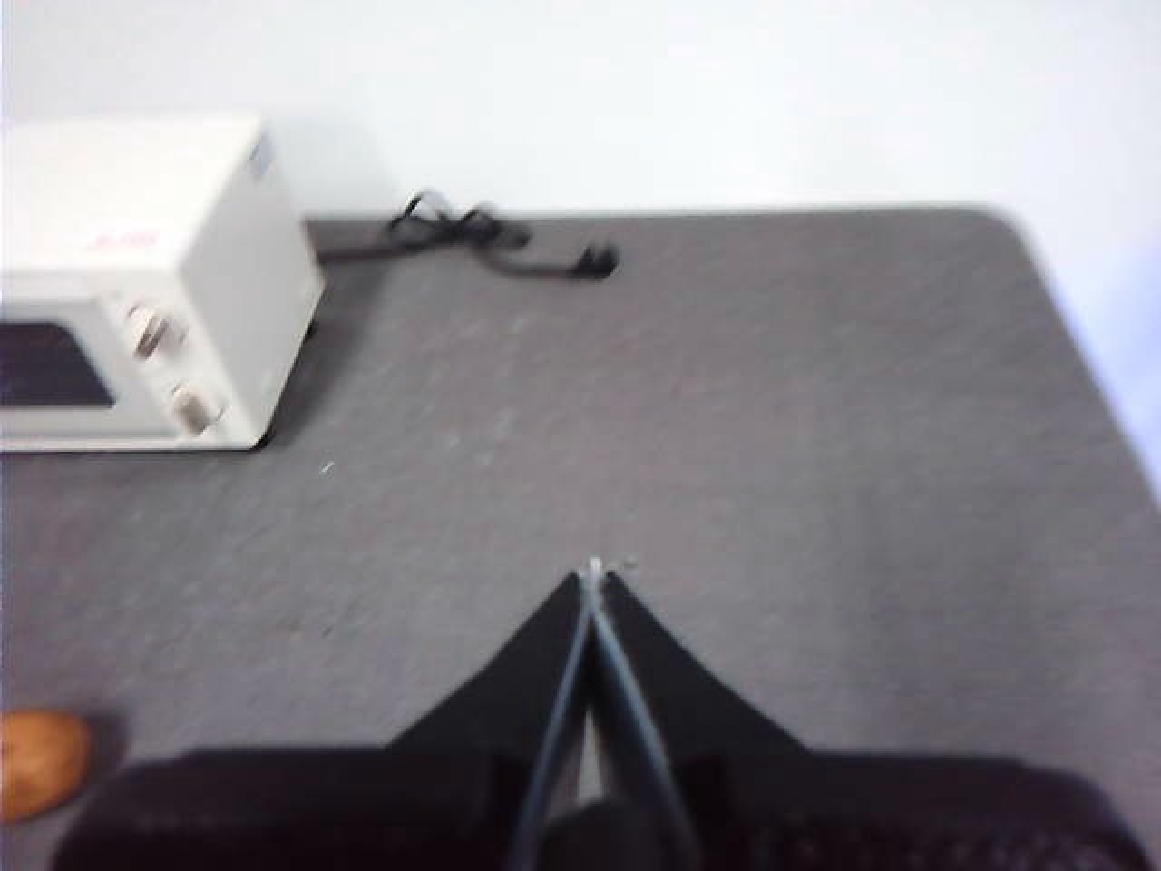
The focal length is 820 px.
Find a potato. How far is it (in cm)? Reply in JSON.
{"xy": [42, 743], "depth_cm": 47.6}
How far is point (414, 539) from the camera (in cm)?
63.0
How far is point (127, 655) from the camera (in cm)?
56.8
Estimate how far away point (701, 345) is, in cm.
77.5
